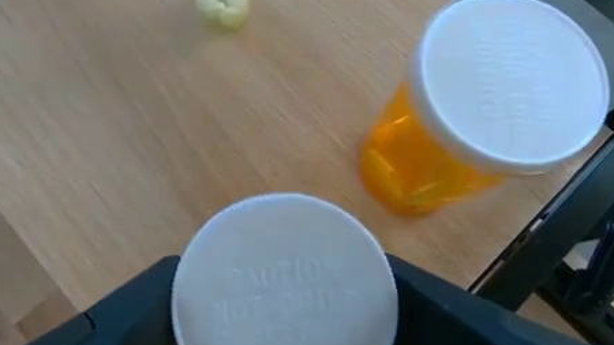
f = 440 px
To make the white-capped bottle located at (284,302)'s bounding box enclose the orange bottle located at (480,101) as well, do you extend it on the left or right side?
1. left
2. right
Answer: 2
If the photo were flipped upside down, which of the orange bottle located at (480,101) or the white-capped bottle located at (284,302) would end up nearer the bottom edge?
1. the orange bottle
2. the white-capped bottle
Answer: 1
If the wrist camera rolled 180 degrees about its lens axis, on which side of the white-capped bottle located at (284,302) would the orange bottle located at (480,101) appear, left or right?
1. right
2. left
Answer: 2
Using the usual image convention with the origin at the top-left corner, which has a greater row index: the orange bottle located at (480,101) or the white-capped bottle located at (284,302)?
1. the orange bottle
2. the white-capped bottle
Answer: 2
